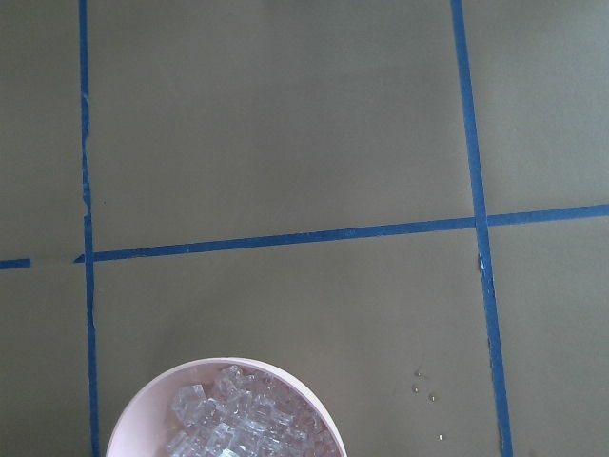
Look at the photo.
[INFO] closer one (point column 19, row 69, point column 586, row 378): point column 586, row 378
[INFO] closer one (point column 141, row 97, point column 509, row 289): point column 509, row 289
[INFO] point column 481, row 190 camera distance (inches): 16
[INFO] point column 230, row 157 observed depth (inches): 18
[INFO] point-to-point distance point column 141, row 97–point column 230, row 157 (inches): 5
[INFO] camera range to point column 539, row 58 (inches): 16
